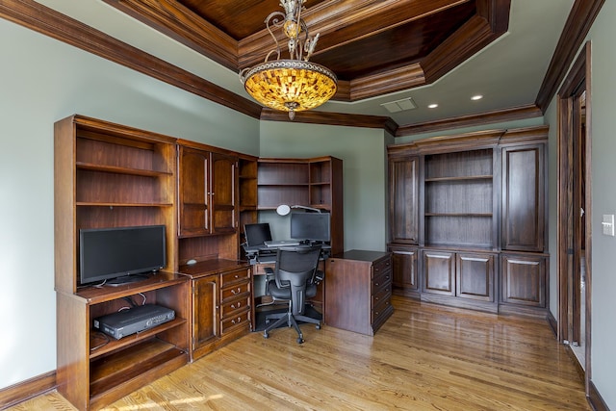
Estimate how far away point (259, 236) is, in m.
3.714
